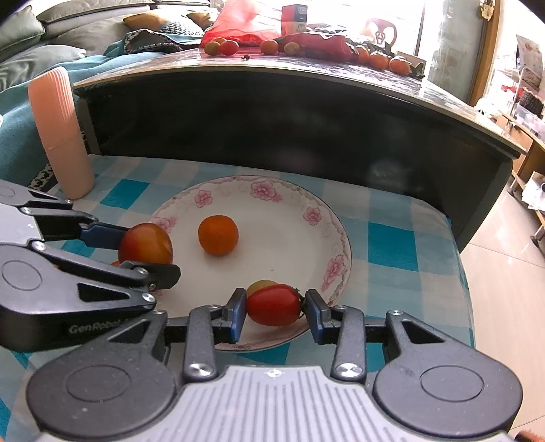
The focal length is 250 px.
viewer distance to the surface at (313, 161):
288 mm
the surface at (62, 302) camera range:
65 mm
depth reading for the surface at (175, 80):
236 mm
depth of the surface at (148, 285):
130 mm
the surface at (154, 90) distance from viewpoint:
250 mm
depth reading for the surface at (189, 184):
305 mm
